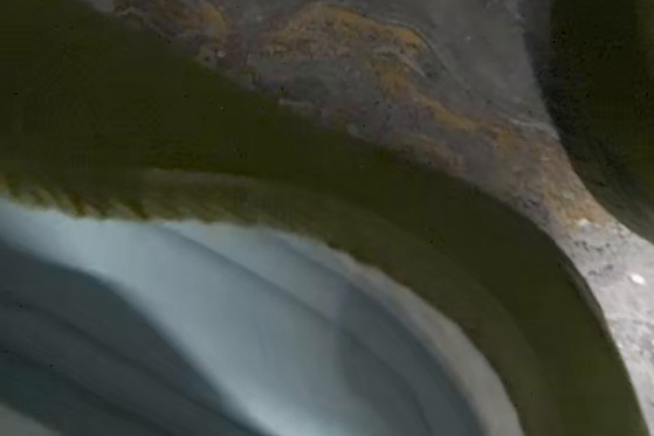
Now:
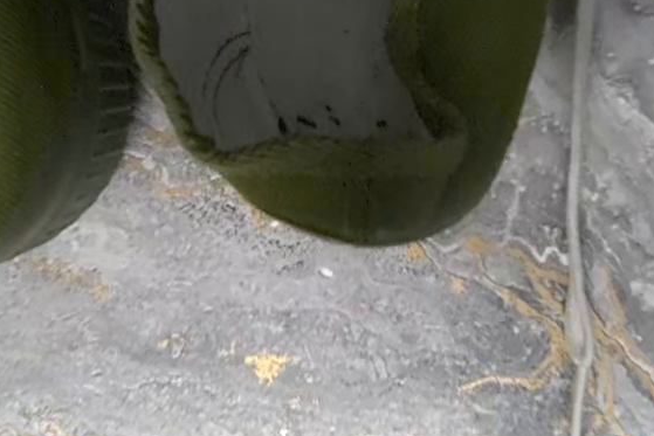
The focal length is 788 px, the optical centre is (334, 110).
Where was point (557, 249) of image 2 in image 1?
out of view
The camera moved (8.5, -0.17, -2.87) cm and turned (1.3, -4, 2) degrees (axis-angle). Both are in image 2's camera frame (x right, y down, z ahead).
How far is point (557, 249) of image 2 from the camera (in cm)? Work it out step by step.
Same point in image 1: out of view, so can't triangulate
Depth ≈ 19.7 cm
